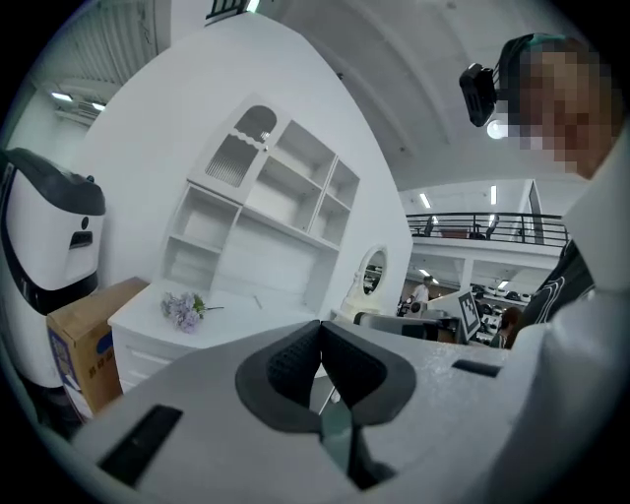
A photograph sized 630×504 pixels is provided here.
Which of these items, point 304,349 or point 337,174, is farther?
point 337,174

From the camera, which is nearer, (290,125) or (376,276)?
(290,125)

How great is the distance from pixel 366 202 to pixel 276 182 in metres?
0.993

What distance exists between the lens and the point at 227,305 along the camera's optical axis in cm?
65.9

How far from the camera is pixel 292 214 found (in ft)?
3.536

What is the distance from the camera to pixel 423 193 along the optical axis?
4.626 m

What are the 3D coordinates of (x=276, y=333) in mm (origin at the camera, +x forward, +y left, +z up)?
(85, 26, -52)

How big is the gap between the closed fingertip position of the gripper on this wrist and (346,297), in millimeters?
1486

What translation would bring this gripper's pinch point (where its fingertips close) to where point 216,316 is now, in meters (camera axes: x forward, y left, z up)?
(0.404, 0.422, -0.219)

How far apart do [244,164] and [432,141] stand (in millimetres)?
4856

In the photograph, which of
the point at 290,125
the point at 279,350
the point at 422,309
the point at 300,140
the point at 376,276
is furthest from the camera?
the point at 376,276

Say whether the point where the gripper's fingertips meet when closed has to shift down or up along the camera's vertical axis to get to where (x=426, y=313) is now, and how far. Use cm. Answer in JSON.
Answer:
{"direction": "down", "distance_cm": 3.6}

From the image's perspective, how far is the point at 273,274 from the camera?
3.396 ft

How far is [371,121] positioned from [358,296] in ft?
14.094

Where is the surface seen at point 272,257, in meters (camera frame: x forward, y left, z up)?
(1.024, 0.315, -0.049)

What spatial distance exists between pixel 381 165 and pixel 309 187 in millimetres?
1294

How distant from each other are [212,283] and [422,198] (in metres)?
6.556

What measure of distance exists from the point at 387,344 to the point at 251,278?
39.72 inches

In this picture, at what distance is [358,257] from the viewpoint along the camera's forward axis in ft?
5.038

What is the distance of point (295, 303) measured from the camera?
1138mm

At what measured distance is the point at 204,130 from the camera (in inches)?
24.12

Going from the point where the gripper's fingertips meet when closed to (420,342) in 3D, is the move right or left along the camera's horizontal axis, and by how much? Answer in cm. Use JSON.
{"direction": "right", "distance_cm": 4.9}

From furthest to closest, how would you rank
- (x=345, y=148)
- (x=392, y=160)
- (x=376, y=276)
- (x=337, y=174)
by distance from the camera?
1. (x=392, y=160)
2. (x=376, y=276)
3. (x=345, y=148)
4. (x=337, y=174)

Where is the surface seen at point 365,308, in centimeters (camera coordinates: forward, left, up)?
(163.9, -57.6, -68.6)

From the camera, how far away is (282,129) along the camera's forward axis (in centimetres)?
70.5

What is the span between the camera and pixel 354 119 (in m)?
1.331
